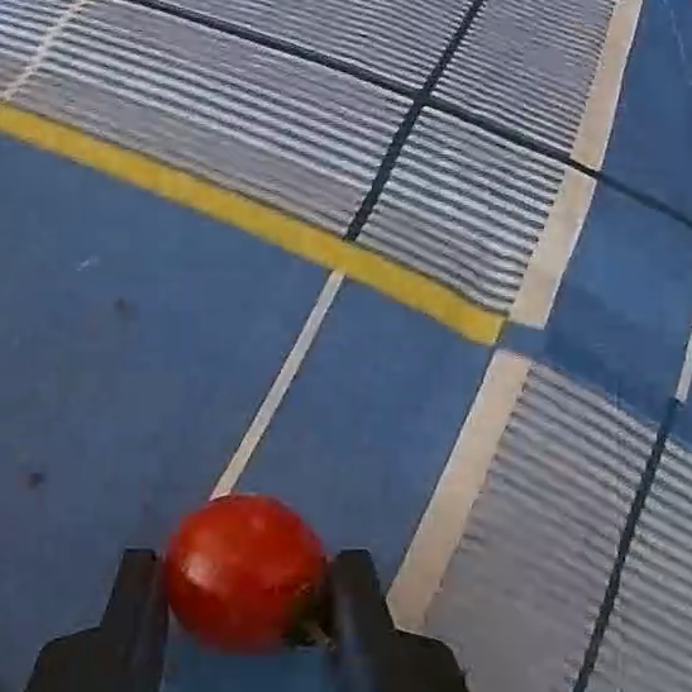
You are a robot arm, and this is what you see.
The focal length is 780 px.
will need to grip the small red fruit, how wide is it
Tell me briefly. Answer: From the image, the width of the small red fruit is estimated at 2.4 cm.
What distance is the small red fruit from the camera at? Tell me briefly. Answer: From the viewpoint of this photo, the small red fruit is 10.8 cm away.
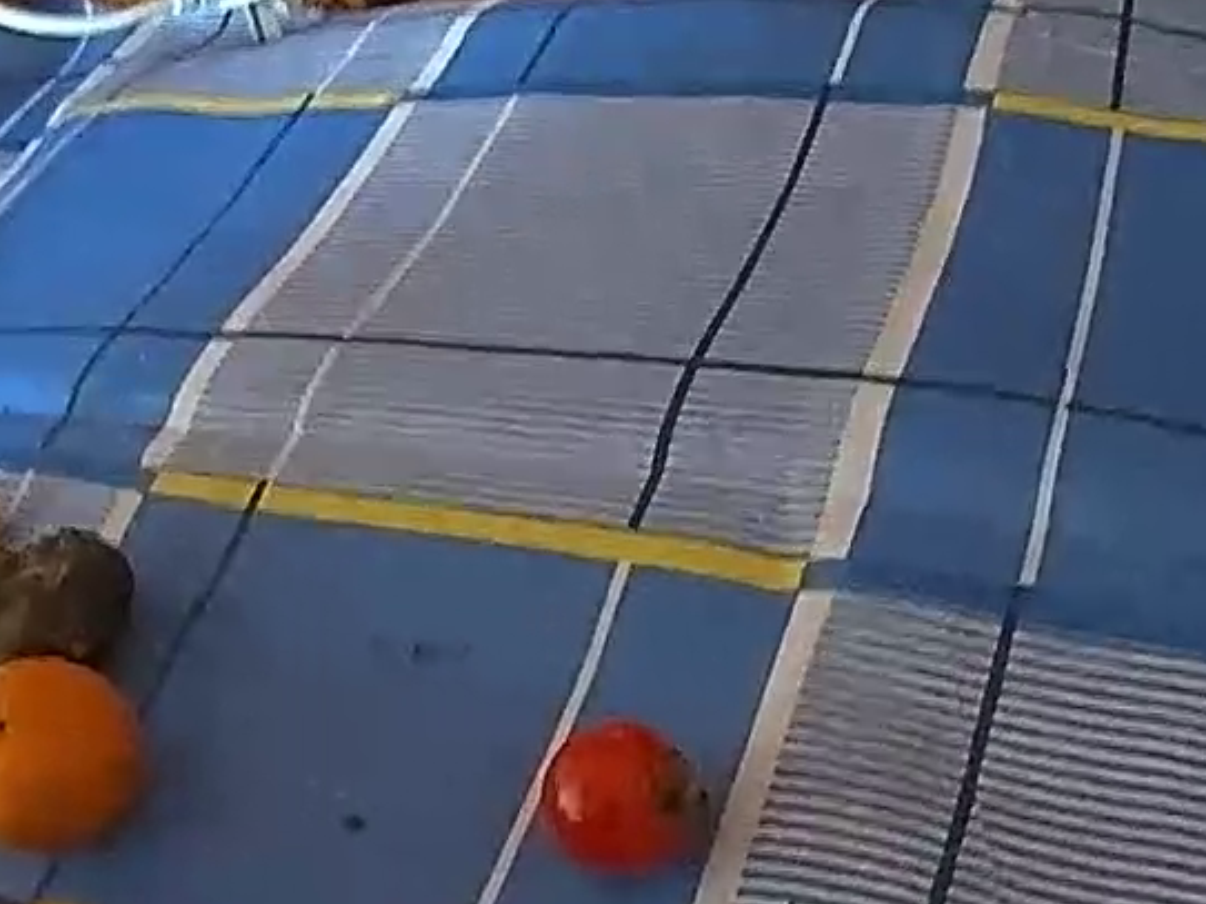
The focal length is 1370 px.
will need to grip the tomato, how wide is it
Tell me briefly. Answer: From the image, the width of the tomato is estimated at 2.8 cm.
What distance is the tomato from the camera at? Tell me briefly. Answer: From the viewpoint of this photo, the tomato is 21.9 cm away.
